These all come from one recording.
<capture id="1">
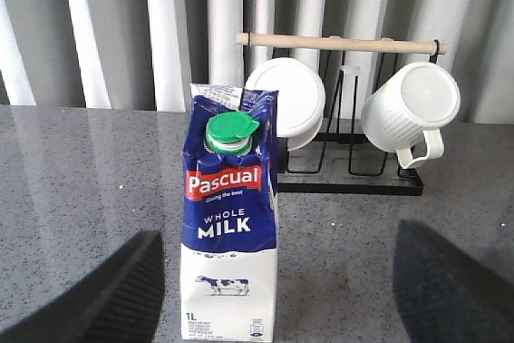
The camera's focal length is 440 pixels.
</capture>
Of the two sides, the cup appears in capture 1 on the right.
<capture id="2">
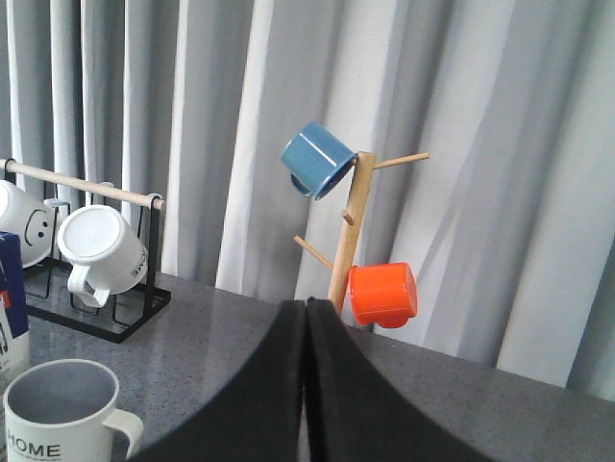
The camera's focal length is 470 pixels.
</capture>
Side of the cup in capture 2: left.
